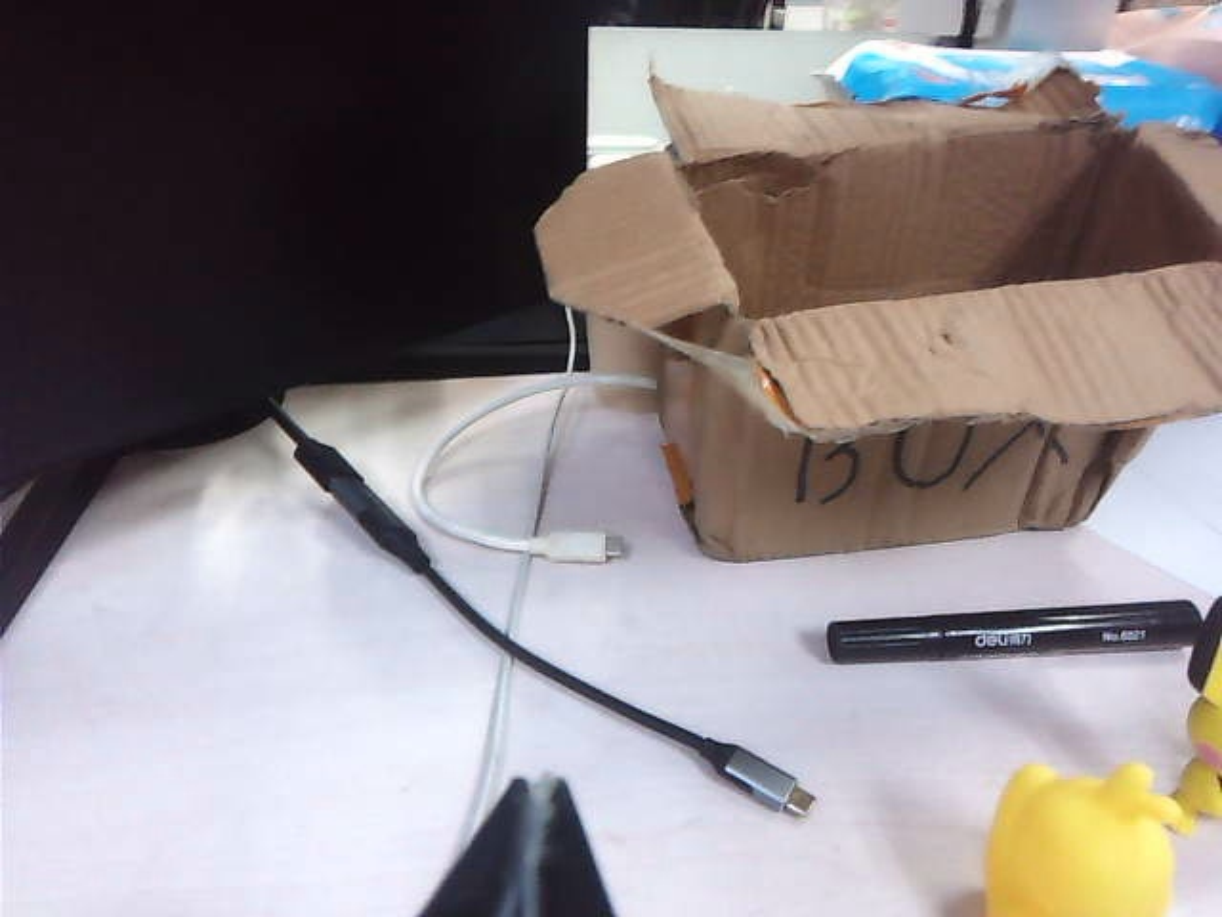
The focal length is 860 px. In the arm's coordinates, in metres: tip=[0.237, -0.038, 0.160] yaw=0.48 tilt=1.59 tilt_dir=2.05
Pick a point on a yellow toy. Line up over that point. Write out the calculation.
Yellow toy: at (1079, 849)
Where the gripper would land: below the image
Gap right in the image: about 0.120 m
Gap up in the image: about 0.075 m
Image right, in the arm's axes = (cos(yaw), sin(yaw)) = (cos(0.48), sin(0.48)) = (0.887, 0.462)
Image up, in the arm's axes = (-sin(yaw), cos(yaw)) = (-0.462, 0.887)
Move = gap right * image right + gap up * image up = 0.120 * (0.887, 0.462) + 0.075 * (-0.462, 0.887) = (0.072, 0.122) m
New position = tip + move = (0.237, -0.038) + (0.072, 0.122) = (0.309, 0.084) m
Length of the move = sqrt(0.072^2 + 0.122^2) = 0.142 m
Already lined up (within 0.02 m)? 0.142 >= 0.02, so no
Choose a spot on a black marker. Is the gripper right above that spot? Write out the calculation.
Black marker: at (1138, 625)
Where the gripper would land: below the image
Gap right in the image: about 0.199 m
Gap up in the image: about 0.190 m
Image right, in the arm's axes = (cos(yaw), sin(yaw)) = (cos(0.48), sin(0.48)) = (0.887, 0.462)
Image up, in the arm's axes = (-sin(yaw), cos(yaw)) = (-0.462, 0.887)
Move = gap right * image right + gap up * image up = 0.199 * (0.887, 0.462) + 0.190 * (-0.462, 0.887) = (0.089, 0.260) m
New position = tip + move = (0.237, -0.038) + (0.089, 0.260) = (0.326, 0.222) m
Length of the move = sqrt(0.089^2 + 0.260^2) = 0.275 m
Lined up (within 0.02 m)? 0.275 >= 0.02, so no
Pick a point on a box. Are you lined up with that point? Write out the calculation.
Box: at (927, 314)
Where the gripper would land: below the image
Gap right in the image: about 0.100 m
Gap up in the image: about 0.195 m
Image right, in the arm's axes = (cos(yaw), sin(yaw)) = (cos(0.48), sin(0.48)) = (0.887, 0.462)
Image up, in the arm's axes = (-sin(yaw), cos(yaw)) = (-0.462, 0.887)
Move = gap right * image right + gap up * image up = 0.100 * (0.887, 0.462) + 0.195 * (-0.462, 0.887) = (-0.001, 0.219) m
New position = tip + move = (0.237, -0.038) + (-0.001, 0.219) = (0.236, 0.181) m
Length of the move = sqrt((-0.001)^2 + 0.219^2) = 0.219 m
Lined up (within 0.02 m)? 0.219 >= 0.02, so no
